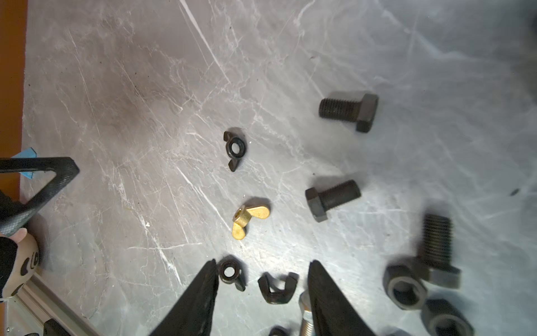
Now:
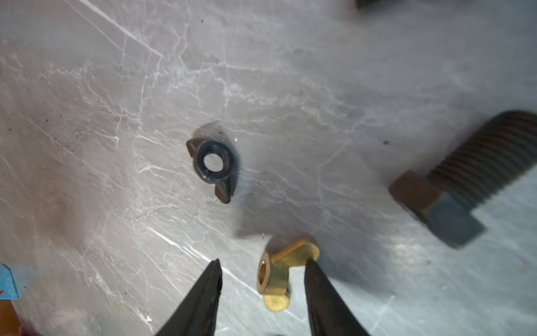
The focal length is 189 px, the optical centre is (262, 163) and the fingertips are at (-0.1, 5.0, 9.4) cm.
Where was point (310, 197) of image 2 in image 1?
[274, 185]
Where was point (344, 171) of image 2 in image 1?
[293, 179]
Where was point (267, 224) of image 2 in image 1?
[248, 191]
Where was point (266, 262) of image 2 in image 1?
[242, 209]
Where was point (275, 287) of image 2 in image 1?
[241, 222]
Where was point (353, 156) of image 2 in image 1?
[299, 174]
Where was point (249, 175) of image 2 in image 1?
[249, 162]
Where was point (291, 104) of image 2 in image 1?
[282, 139]
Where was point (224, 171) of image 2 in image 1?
[239, 155]
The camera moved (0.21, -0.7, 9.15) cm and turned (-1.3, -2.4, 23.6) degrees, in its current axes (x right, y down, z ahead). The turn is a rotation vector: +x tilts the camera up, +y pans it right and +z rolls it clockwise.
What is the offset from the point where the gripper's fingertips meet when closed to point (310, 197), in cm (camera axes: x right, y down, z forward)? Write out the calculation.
Same point in image 1: (274, 185)
Lens distortion: small
With the camera's turn undone = (274, 185) rotated by (1.3, 2.4, -23.6) degrees = (289, 173)
Parallax in y = 173 - 197 = -24 px
Pixels from centre = 173 - 163 = 10 px
Depth = (focal length * move down - pixels from centre * move ahead) / parallax = (189 * (-0.7) - 10 * 9.15) / (-24) = (-132.3 - 91.5) / (-24) = -223.8 / (-24) = 9.3 cm
Right of the camera = (x - centre x) * depth / focal length = (310 - 262) * 9.3 / 189 = 2.4 cm
Down from the camera = (y - centre y) * depth / focal length = (197 - 163) * 9.3 / 189 = 1.7 cm
From the fingertips = (right, down, depth) - fingertips = (2.4, 1.7, 9.3) - (-0.1, 5.0, 9.4) = (2.5, -3.3, -0.1) cm
Between the fingers? no
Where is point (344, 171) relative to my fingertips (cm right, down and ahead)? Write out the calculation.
Same point in image 1: (293, 179)
Lens distortion: small
With the camera's turn undone = (293, 179) rotated by (1.3, 2.4, -23.6) degrees = (304, 159)
Parallax in x = 304 - 344 = -40 px
Pixels from centre = 304 - 262 = 42 px
Depth = (focal length * move right - pixels from centre * move ahead) / parallax = (189 * 0.21 - 42 * 9.15) / (-40) = (39.69 - 384.3) / (-40) = -344.61 / (-40) = 8.6 cm
Right of the camera = (x - centre x) * depth / focal length = (344 - 262) * 8.6 / 189 = 3.7 cm
Down from the camera = (y - centre y) * depth / focal length = (171 - 163) * 8.6 / 189 = 0.4 cm
From the fingertips = (right, down, depth) - fingertips = (3.7, 0.4, 8.6) - (-0.1, 5.0, 9.4) = (3.8, -4.6, -0.8) cm
Between the fingers? no
